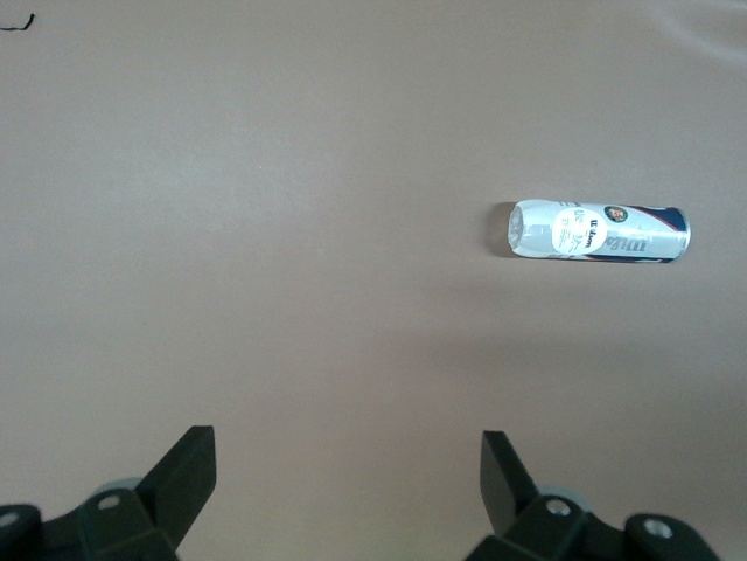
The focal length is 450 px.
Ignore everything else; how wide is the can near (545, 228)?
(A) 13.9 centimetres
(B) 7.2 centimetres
B
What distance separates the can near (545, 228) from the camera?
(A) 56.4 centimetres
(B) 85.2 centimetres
A
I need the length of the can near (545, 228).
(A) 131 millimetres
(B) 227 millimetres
B
